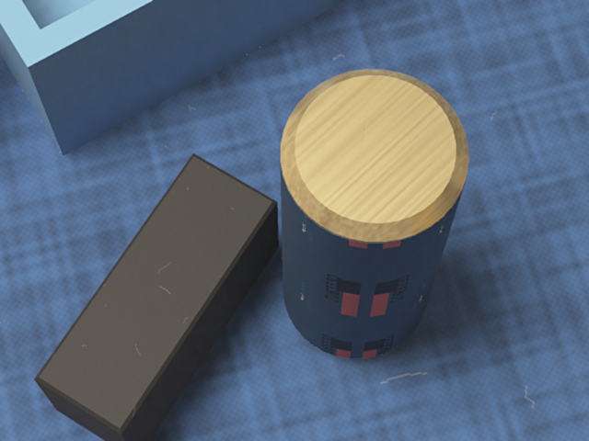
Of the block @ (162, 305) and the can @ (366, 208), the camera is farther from the block.
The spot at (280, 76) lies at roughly 53.6 cm from the camera.
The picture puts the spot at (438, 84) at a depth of 53.5 cm.
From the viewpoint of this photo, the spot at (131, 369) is 44.5 cm away.
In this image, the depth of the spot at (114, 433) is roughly 44.7 cm.
